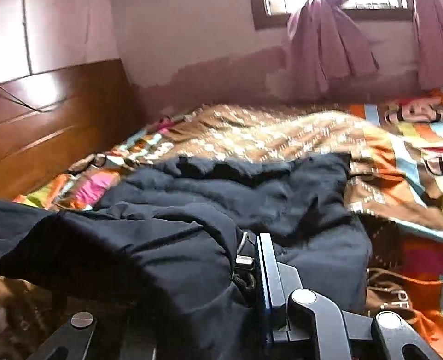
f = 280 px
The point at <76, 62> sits 1342 mm from the camera.
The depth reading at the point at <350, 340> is 63 mm.
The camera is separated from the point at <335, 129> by 790 mm.
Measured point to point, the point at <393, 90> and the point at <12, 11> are 1993 mm apart.
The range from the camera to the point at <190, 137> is 1165 mm.
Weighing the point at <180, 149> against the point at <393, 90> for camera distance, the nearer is the point at <180, 149>.
